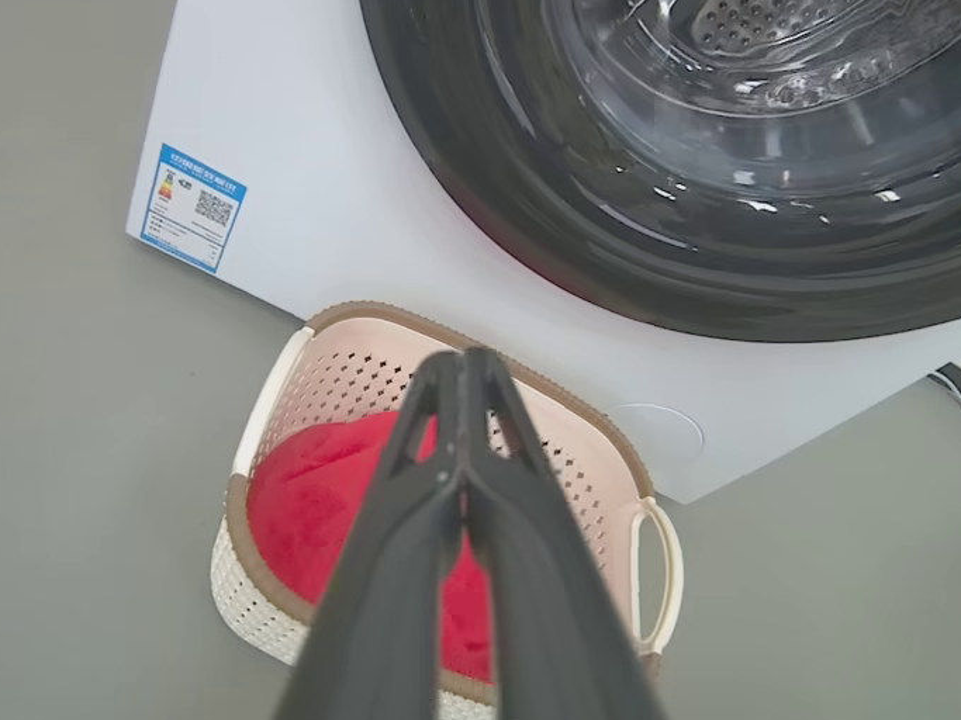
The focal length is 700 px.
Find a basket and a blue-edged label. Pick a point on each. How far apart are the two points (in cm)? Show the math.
Basket: at (345, 363), depth ≈ 57.5 cm
Blue-edged label: at (196, 194), depth ≈ 58.4 cm
Offset across the image ≈ 19.0 cm
Depth offset = 58.4 - 57.5 = 0.9 cm
Straight-line distance = sqrt(offset across the image^2 + depth offset^2) = sqrt(19.0^2 + 0.9^2) = 19.0 cm
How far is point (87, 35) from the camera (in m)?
0.819
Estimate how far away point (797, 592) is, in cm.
83.7
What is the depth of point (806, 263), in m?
0.475
